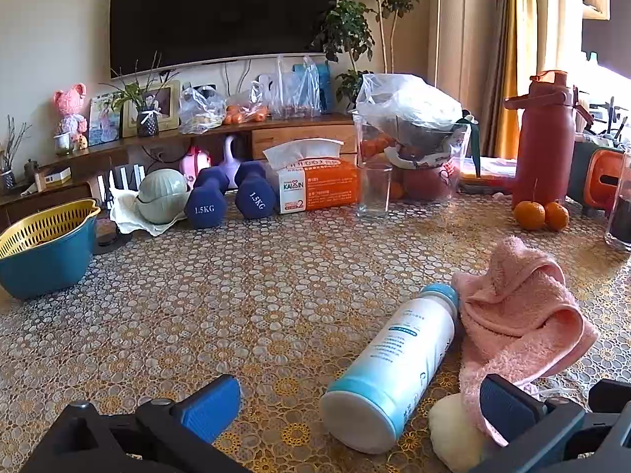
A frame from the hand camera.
<question>If a robot mixed up left and right and fetched what it thought was the left one of the yellow strainer and the white bottle at (394, 362) in this image, which would it bring, the yellow strainer or the white bottle at (394, 362)?</question>
<answer>the white bottle</answer>
<question>To move the red flask onto the spot of the yellow strainer by the shortest path, which way does it go in the image, left or right?</question>
<answer>left</answer>
<question>If you had to point to where the red flask is, would you point left or right of centre?</question>
<answer>right</answer>
